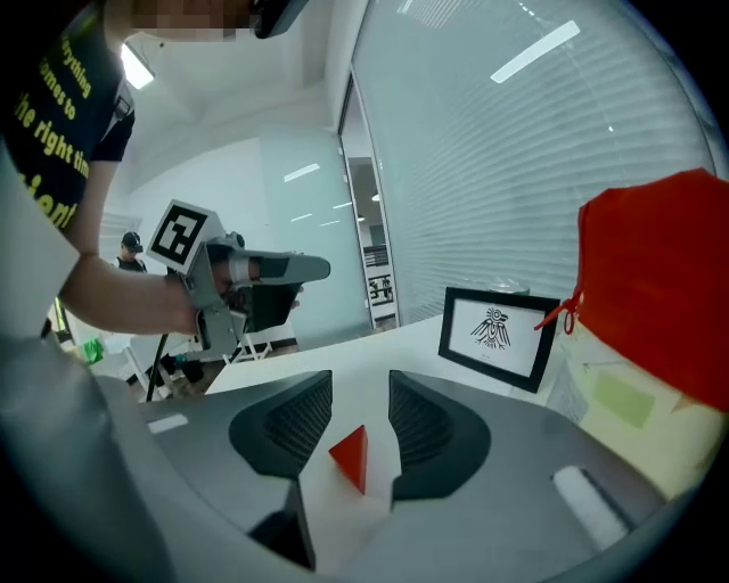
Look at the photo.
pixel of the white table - (341, 383)
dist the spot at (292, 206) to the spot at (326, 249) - 0.57 m
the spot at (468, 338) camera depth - 0.21 m
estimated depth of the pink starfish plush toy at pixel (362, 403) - not in view
